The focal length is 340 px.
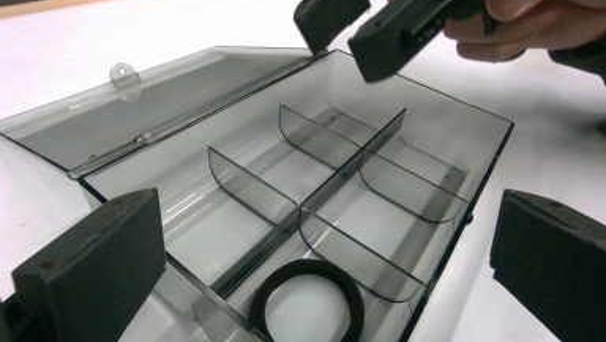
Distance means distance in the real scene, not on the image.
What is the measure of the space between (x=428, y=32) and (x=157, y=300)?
0.156 m

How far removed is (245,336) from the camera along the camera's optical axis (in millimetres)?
96

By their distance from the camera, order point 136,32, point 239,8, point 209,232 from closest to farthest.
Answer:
point 209,232 → point 136,32 → point 239,8

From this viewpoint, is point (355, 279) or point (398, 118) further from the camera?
point (398, 118)

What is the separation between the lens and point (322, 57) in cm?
23.2

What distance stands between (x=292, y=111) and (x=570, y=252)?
17.1 cm

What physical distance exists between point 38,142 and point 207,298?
176mm

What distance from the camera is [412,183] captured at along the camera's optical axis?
0.204 metres

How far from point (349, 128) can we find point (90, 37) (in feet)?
0.838

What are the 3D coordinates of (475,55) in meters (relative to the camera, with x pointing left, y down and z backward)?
(-0.106, -0.070, -0.212)

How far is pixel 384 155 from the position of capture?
0.233 meters

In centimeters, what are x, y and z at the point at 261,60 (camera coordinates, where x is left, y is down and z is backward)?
(3.8, -10.1, -31.4)

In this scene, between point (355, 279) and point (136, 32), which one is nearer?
point (355, 279)

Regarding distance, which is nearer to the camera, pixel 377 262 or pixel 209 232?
pixel 377 262

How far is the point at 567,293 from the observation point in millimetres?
62

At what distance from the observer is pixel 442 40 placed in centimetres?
41.2

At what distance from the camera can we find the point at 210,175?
19.3 cm

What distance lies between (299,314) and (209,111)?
0.104m

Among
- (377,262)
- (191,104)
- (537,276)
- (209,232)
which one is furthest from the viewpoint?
(191,104)

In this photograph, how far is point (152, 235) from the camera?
80 mm

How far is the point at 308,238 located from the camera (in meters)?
0.169

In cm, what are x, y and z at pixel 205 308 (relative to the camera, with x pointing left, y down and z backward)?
(3.1, 4.4, -10.7)

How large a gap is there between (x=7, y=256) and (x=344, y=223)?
0.522 ft
